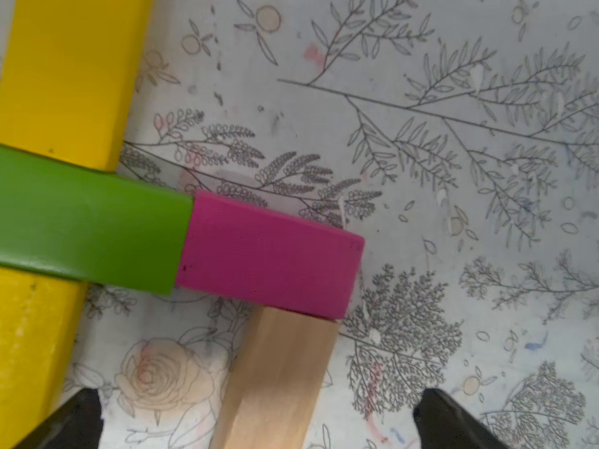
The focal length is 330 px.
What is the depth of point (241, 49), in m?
0.111
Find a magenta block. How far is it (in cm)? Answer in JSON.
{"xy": [272, 259], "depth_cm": 10.9}
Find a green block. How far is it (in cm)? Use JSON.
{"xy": [47, 216], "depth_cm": 9.1}
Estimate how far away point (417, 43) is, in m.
0.125
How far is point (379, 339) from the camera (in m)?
0.139
